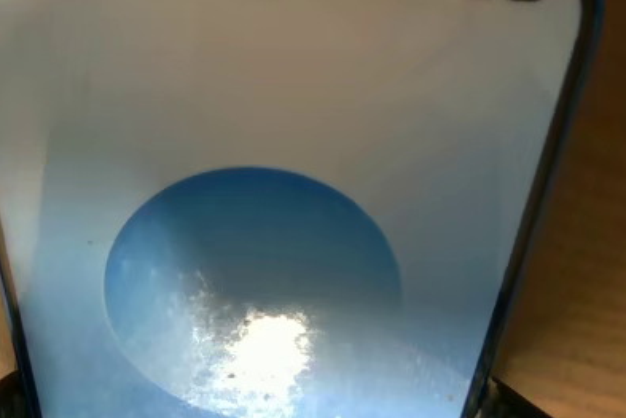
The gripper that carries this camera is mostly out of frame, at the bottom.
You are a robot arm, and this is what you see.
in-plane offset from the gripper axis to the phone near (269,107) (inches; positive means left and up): -0.1, +2.2
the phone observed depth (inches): 2.5
